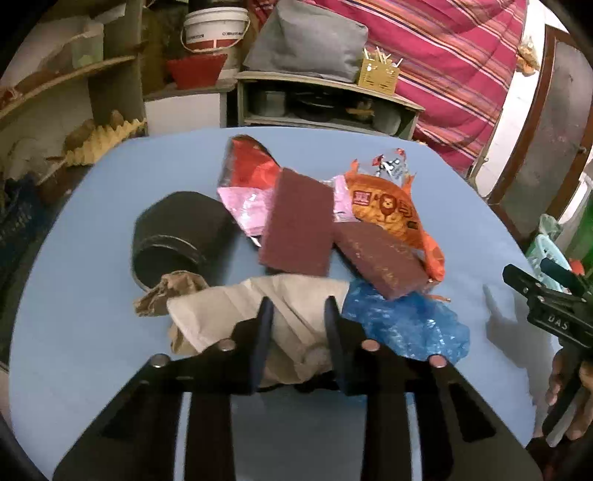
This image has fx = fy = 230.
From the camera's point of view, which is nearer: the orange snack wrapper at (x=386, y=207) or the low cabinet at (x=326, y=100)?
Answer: orange snack wrapper
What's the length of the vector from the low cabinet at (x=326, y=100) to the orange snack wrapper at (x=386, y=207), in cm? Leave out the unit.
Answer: 85.5
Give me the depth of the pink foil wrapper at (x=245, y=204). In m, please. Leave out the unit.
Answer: 0.180
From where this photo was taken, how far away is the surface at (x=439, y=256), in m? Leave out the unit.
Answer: 0.170
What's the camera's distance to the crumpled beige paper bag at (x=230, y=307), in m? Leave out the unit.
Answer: 0.119
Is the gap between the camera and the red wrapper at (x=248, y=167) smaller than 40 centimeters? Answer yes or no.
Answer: yes
